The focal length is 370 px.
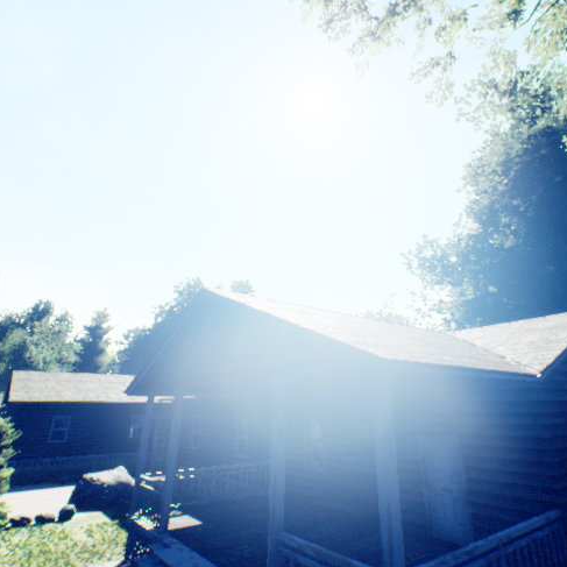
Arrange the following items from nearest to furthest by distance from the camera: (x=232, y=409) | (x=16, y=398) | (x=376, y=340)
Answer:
(x=376, y=340)
(x=232, y=409)
(x=16, y=398)

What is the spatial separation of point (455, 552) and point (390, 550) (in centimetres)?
141

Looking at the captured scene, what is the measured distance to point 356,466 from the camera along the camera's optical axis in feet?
38.1

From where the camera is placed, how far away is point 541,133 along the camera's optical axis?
2400 centimetres

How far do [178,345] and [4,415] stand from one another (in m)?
65.9

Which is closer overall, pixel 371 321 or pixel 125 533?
pixel 371 321

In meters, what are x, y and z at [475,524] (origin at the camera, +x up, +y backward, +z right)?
(-5.36, -8.51, 4.34)

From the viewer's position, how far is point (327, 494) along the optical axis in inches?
449

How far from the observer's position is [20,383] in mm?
28362

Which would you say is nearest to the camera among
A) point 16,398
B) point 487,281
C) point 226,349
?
point 226,349

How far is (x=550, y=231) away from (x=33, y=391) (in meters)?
35.7

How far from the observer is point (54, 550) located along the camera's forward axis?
12758mm

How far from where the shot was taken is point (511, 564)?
5959 mm

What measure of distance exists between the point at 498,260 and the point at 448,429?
1855 cm

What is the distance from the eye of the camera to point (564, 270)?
20.8m

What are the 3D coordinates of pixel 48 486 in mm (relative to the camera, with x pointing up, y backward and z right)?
(-11199, -23139, -13008)

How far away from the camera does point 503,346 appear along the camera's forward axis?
32.0ft

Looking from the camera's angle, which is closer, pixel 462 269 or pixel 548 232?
pixel 548 232

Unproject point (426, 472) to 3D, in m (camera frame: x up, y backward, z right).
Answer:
(-4.83, -9.80, 3.74)

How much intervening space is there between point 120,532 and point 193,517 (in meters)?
4.24

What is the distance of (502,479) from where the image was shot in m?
8.17

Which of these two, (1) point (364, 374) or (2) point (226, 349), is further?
(2) point (226, 349)

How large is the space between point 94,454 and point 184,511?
19058 millimetres
